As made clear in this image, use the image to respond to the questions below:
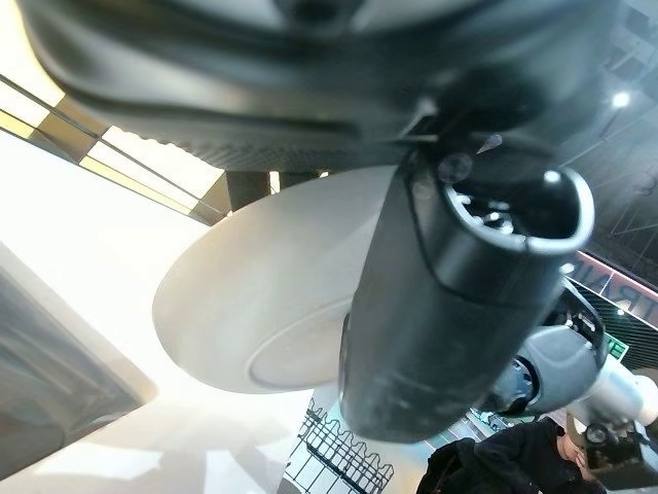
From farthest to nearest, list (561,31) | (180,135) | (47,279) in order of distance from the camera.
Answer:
(47,279), (180,135), (561,31)

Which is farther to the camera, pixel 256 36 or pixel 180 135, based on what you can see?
pixel 180 135

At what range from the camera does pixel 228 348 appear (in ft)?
0.357

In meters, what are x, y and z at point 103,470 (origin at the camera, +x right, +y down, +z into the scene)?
(-0.108, 0.094, 0.140)

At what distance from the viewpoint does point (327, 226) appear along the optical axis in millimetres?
86

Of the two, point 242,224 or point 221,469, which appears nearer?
point 242,224

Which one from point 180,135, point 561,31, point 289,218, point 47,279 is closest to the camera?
point 561,31

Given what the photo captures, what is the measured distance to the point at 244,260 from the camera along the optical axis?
3.54 inches

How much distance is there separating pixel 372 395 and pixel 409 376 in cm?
1.8

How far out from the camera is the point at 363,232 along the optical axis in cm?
8.6

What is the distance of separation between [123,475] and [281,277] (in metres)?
0.137

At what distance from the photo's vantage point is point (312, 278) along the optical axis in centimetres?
9.0

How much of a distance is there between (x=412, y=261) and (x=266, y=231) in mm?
42

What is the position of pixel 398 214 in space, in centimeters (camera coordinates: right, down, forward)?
(1.2, -1.0, 6.9)

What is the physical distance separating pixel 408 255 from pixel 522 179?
25 mm

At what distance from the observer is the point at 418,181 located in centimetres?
6.6

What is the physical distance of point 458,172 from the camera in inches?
2.55

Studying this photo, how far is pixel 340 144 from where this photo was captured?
0.066 m

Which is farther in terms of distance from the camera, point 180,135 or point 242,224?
point 242,224

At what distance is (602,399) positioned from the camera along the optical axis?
0.255m

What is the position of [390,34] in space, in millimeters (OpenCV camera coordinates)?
(6, -31, 43)

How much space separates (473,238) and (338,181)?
0.133 ft
